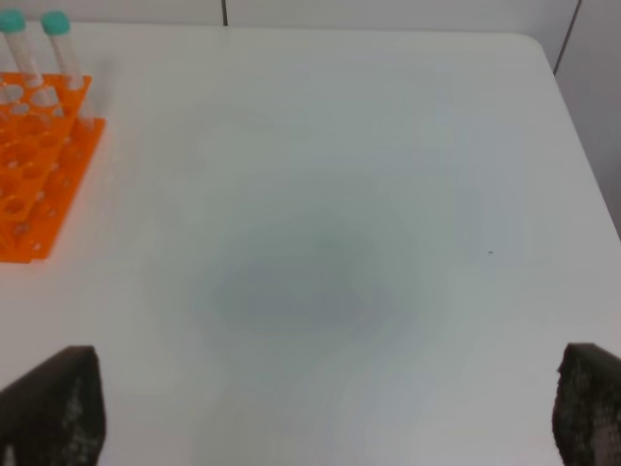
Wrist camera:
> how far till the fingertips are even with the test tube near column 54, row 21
39.5 cm
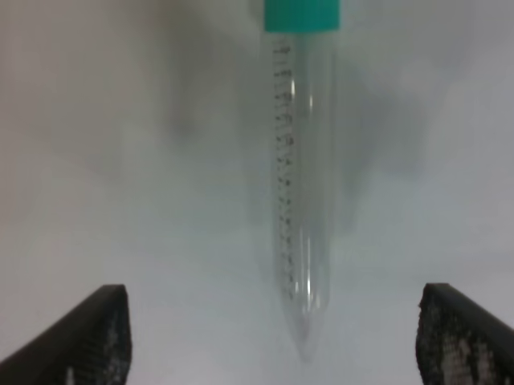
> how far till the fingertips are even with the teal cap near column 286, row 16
5.7 cm
